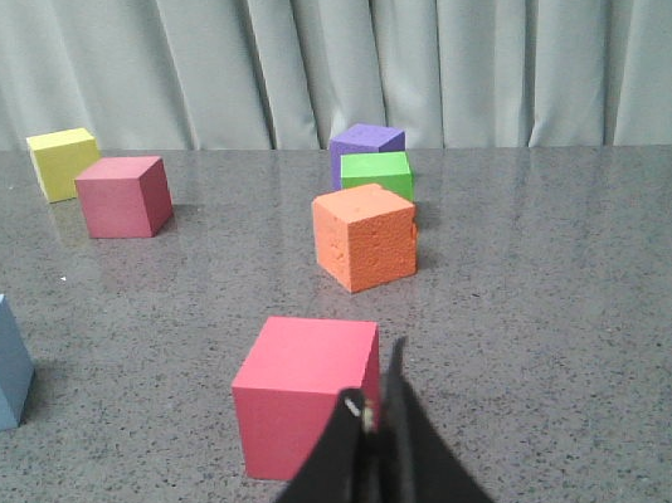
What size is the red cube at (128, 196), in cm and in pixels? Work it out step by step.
Physical size ≈ 8.1 cm
Edge pixels: (80, 198), (169, 196)
Apparent size = sqrt((169 - 80)^2 + (198 - 196)^2) = 89 px
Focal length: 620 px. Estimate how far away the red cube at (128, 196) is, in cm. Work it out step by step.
Distance from the camera = focal length * physical size / apparent size = 620 * 8.1 / 89 = 56.4 cm
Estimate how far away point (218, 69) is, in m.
0.764
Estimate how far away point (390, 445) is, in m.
0.091
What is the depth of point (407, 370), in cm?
39.2
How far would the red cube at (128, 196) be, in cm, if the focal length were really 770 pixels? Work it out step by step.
Distance from the camera = focal length * physical size / apparent size = 770 * 8.1 / 89 = 70.1 cm
